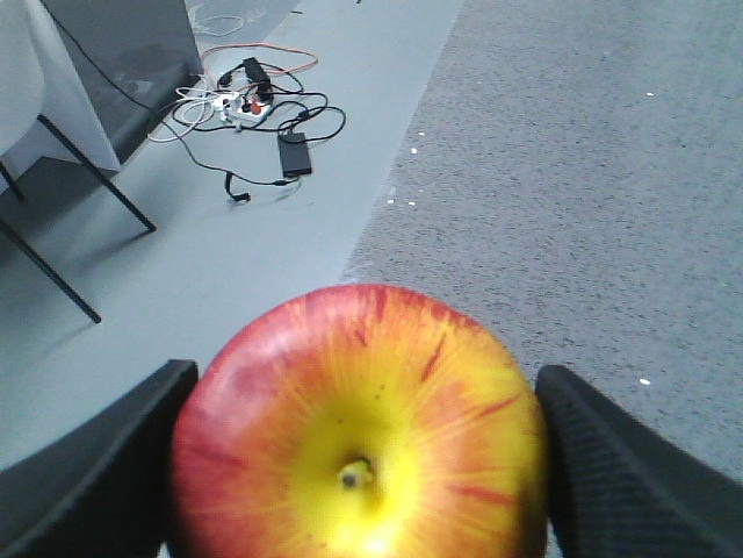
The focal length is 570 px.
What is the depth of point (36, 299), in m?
1.62
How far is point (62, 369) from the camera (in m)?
1.47
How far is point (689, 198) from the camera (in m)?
0.58
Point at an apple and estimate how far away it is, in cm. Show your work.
Location: (365, 424)
Endpoints: (177, 421), (542, 421)
Apparent size = 542 - 177 = 365 px
Actual size ≈ 6.4 cm
Depth = focal length × actual size / apparent size = 570 × 6.4 / 365 = 10.0 cm
